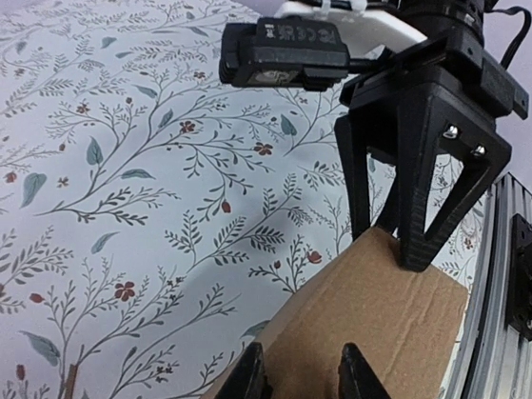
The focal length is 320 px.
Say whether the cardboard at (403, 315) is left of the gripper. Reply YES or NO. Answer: NO.
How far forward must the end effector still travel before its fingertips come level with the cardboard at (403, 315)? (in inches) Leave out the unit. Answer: 1.1
